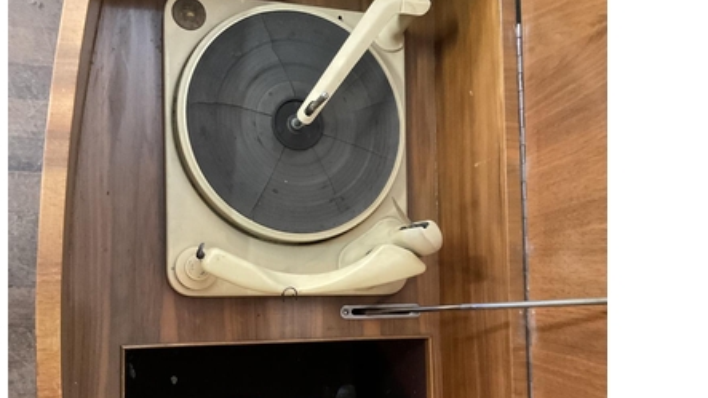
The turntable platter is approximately 253 millimeters in width.
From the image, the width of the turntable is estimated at 309 millimeters.
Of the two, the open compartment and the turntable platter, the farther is the open compartment.
